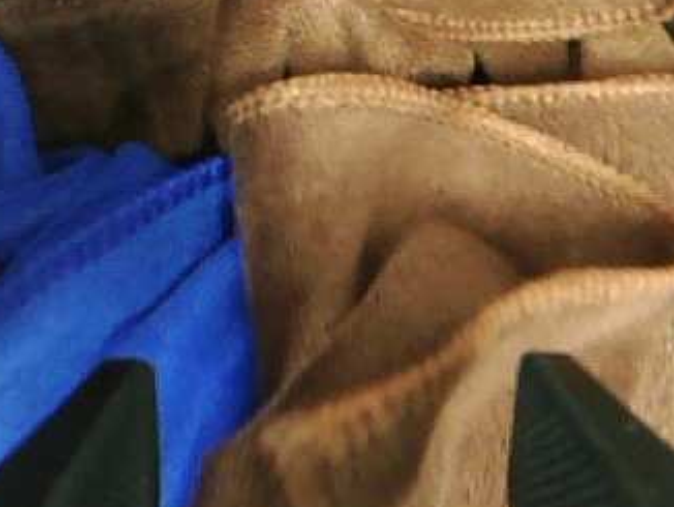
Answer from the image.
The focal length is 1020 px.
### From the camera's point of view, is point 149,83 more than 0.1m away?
Yes.

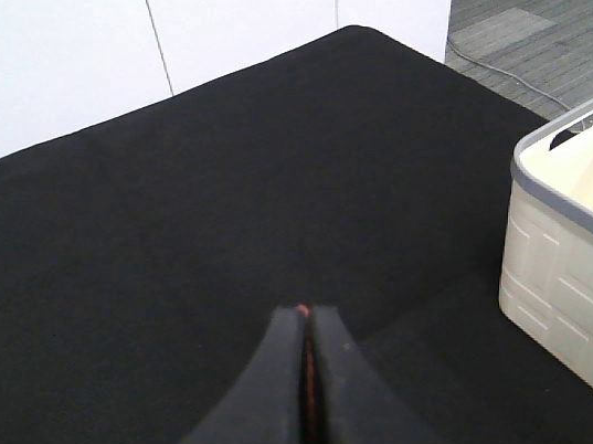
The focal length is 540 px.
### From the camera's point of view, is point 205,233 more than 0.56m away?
Yes.

